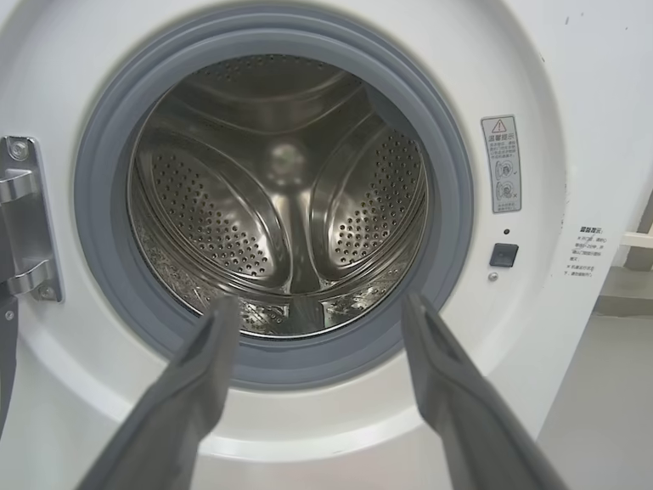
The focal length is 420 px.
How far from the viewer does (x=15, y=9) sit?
250mm

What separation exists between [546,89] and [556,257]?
0.14m

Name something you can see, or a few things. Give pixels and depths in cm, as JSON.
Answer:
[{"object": "grey seal", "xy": [103, 197], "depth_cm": 32.2}]

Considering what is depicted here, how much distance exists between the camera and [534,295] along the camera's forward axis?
1.238ft

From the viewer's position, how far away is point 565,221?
0.34 metres

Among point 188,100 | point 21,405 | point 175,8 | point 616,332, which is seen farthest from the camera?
point 616,332

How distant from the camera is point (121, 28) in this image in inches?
10.78

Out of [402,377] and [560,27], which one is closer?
[560,27]

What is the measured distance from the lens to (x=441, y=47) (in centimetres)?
29.6

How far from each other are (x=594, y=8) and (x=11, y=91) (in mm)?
412

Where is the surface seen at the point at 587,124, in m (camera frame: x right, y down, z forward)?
(0.196, -0.091, 0.312)

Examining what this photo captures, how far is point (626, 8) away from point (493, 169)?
0.14 m

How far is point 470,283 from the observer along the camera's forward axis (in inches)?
14.99

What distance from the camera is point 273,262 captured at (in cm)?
75.1

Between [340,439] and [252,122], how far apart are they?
0.45m

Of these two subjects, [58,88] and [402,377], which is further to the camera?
[402,377]

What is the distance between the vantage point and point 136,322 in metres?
0.37

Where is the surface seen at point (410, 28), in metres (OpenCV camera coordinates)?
(0.059, -0.152, 0.289)
